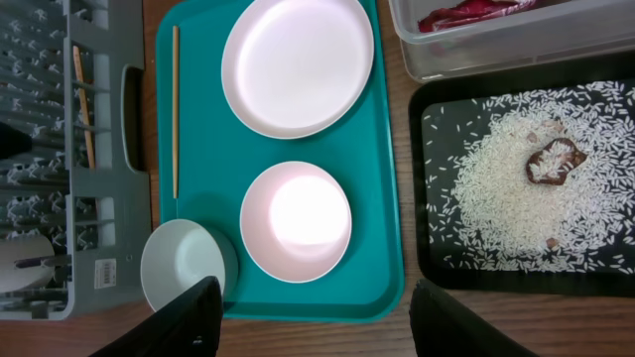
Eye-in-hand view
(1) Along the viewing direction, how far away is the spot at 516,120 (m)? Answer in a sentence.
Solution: The distance between the camera and the spot at 516,120 comes out to 0.301 meters.
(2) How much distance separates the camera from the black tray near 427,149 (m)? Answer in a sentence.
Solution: From the viewpoint of this photo, the black tray near 427,149 is 0.328 meters away.
